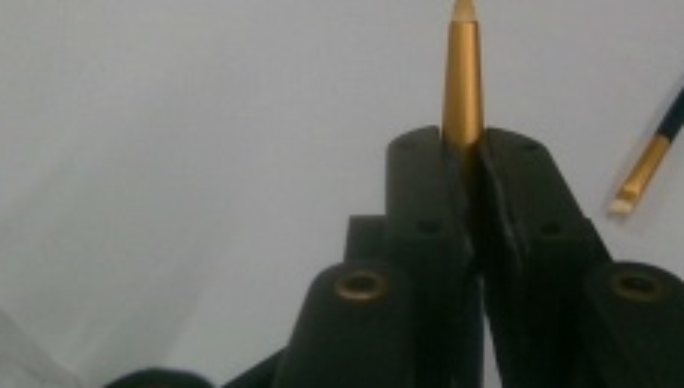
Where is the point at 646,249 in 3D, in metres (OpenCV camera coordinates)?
(0.109, 0.020, 0.224)

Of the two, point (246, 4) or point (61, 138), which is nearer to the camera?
point (61, 138)

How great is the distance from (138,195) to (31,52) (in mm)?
70

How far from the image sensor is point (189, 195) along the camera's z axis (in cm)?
21.6

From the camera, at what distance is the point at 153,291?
0.658 ft

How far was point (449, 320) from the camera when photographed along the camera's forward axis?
71 millimetres

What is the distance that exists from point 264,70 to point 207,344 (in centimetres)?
10.1

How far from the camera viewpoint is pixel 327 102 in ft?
0.78

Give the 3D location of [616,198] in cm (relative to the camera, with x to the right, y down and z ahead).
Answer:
(10.0, 0.2, 22.8)

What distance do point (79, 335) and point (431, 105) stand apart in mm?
139

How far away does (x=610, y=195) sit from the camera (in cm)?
23.3

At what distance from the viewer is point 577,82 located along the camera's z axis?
0.26 metres

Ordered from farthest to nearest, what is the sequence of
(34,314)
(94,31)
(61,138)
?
(94,31)
(61,138)
(34,314)

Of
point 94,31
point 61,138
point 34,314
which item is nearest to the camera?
point 34,314

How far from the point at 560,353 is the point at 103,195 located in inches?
6.90

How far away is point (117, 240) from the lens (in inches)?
8.14

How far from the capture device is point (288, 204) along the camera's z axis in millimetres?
218

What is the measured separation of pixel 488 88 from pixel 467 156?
0.552 ft

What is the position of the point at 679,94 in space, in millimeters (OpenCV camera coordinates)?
(143, -42, 260)

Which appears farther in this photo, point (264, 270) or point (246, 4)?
point (246, 4)

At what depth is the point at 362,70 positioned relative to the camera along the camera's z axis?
9.72 inches

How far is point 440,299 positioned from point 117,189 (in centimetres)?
16.5

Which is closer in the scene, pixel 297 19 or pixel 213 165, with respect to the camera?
pixel 213 165
